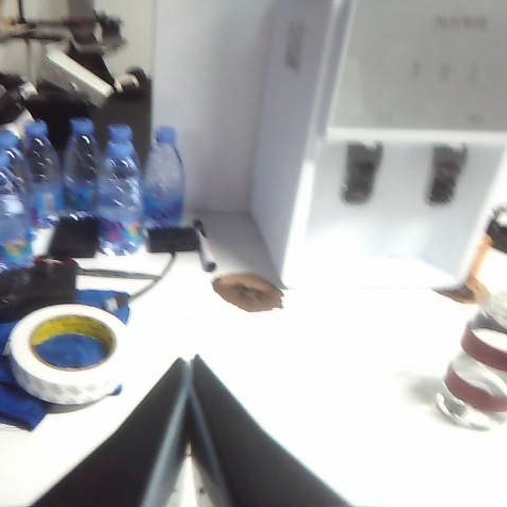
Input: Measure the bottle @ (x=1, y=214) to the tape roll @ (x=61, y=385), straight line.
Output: Roughly 28.4cm
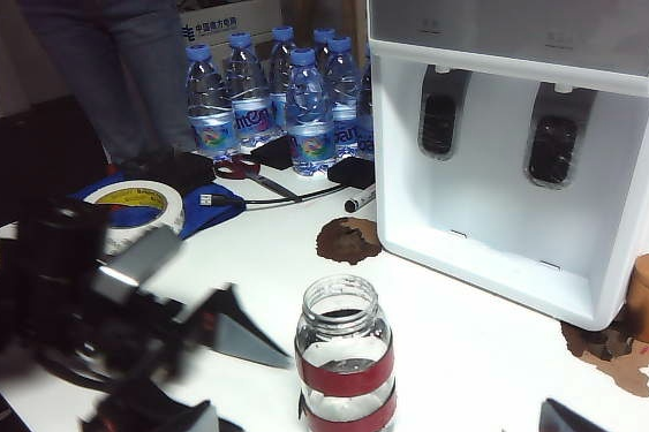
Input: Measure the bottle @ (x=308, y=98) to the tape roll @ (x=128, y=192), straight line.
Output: Roughly 26.7cm
